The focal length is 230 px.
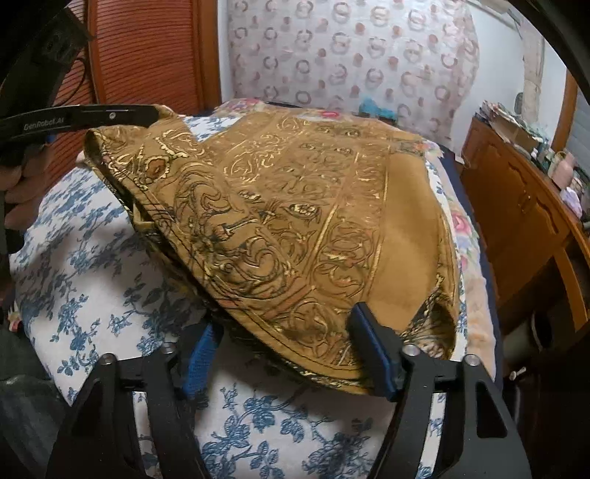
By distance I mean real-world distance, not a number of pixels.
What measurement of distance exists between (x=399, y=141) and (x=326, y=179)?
0.460 ft

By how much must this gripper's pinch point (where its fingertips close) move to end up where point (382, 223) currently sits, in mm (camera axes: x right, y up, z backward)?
(66, 52, -23)

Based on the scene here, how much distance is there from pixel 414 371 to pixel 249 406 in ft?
0.28

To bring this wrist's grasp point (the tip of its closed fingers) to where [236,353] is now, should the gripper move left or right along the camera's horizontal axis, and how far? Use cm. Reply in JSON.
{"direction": "left", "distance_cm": 3.1}

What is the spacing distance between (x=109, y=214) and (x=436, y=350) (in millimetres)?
317

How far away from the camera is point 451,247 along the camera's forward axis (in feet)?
0.40

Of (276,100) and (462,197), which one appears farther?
(276,100)

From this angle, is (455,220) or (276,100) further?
(276,100)

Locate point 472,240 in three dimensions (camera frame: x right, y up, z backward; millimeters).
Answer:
(599, 14, -564)

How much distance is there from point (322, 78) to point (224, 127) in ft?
6.02

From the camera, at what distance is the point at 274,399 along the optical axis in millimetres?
101

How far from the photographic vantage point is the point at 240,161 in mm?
239

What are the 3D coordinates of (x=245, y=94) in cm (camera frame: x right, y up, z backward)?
(-43.9, 154.6, -193.9)

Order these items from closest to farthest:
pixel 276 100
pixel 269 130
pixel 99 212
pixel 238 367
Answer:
pixel 238 367
pixel 99 212
pixel 269 130
pixel 276 100

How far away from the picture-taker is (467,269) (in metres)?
0.48

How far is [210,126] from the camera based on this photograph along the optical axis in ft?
1.18

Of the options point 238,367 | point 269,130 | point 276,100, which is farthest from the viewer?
point 276,100

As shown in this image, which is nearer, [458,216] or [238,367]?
[238,367]

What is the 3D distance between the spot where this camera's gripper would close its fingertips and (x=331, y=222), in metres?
0.06

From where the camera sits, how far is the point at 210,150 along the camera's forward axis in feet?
0.83

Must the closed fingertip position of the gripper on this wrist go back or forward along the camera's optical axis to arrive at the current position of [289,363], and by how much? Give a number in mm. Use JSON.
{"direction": "back", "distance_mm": 43}

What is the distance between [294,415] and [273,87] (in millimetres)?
2346

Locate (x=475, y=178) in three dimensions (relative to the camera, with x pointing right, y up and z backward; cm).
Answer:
(147.0, 51.8, -128.1)

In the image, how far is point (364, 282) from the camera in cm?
12.2

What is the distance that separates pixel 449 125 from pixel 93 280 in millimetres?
2292

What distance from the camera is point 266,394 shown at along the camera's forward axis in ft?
0.34

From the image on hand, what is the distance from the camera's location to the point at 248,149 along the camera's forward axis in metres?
0.26
